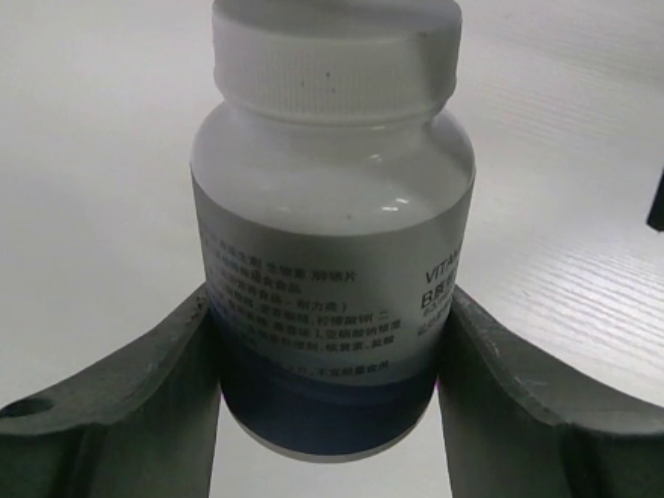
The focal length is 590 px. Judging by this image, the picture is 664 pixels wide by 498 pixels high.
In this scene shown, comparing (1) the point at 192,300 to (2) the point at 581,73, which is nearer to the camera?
(1) the point at 192,300

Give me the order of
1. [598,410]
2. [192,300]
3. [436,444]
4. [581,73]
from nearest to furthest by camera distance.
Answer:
[598,410] < [192,300] < [436,444] < [581,73]

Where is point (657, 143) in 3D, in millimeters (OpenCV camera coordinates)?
(213, -69, 378)

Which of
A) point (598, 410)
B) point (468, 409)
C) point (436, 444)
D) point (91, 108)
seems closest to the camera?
point (598, 410)

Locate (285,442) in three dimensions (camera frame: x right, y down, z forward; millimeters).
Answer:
(-10, 40, 123)

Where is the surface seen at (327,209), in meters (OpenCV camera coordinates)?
(-0.001, -0.006, 0.090)

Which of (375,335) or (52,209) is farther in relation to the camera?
(52,209)

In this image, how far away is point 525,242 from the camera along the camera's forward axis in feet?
1.215

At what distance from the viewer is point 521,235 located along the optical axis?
1.219ft

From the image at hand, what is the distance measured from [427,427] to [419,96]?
29.5cm

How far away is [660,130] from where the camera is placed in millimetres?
380

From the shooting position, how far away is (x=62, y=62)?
440 mm

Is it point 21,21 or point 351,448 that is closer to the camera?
point 351,448

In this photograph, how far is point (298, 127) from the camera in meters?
0.088

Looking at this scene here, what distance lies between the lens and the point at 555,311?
358mm

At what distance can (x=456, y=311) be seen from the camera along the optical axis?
12.0 centimetres

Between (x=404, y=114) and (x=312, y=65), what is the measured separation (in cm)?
1.5

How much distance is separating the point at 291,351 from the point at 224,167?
3.5 cm

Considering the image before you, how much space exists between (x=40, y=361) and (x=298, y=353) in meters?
0.334

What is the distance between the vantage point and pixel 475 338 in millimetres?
104

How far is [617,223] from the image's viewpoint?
0.368 metres

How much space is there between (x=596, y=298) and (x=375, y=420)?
284 millimetres

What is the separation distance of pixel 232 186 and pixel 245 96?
0.015 m
